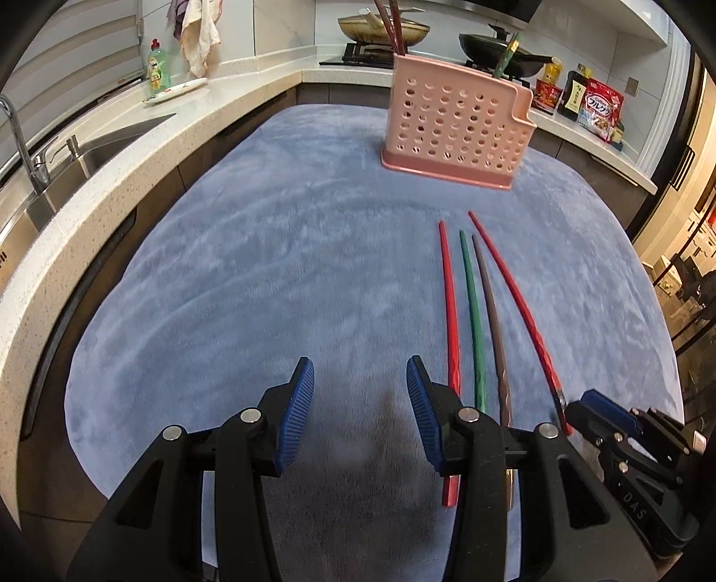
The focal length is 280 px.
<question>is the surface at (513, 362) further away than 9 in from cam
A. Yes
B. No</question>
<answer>B. No</answer>
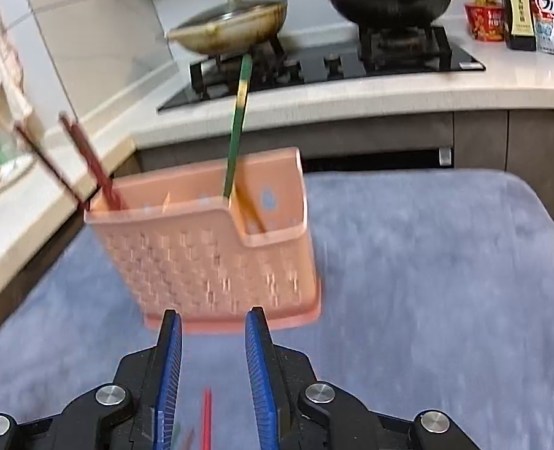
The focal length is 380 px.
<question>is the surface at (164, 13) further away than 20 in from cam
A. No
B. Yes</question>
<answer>B. Yes</answer>
